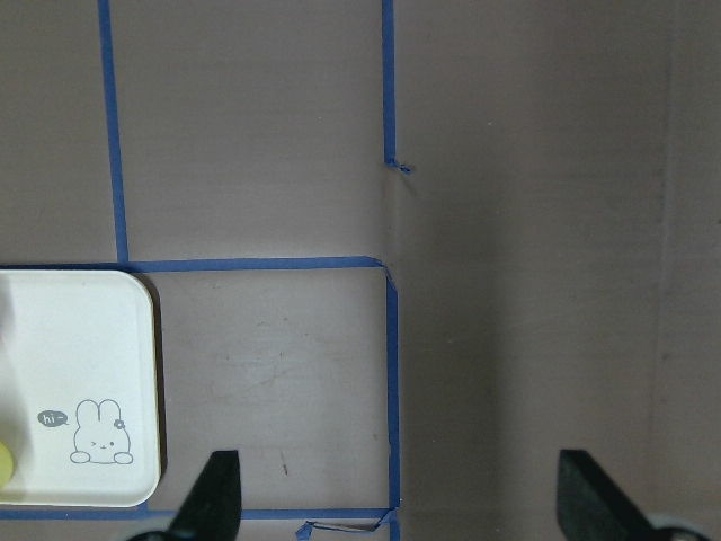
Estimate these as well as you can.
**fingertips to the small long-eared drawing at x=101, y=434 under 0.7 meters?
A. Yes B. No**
A

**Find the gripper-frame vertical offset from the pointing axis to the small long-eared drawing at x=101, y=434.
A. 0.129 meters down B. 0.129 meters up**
A

